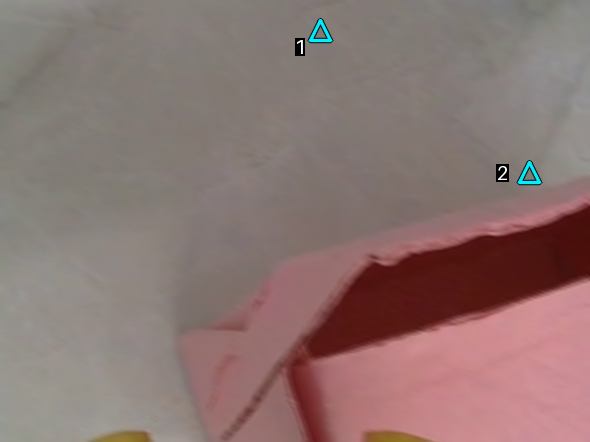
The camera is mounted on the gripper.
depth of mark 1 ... 10 inches
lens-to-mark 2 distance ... 11 inches
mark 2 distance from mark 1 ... 4 inches
